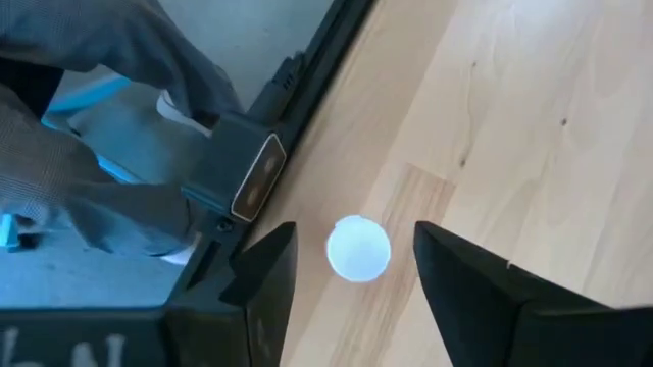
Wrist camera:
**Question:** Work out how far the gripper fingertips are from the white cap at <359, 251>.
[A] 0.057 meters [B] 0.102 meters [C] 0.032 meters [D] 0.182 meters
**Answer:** [C] 0.032 meters

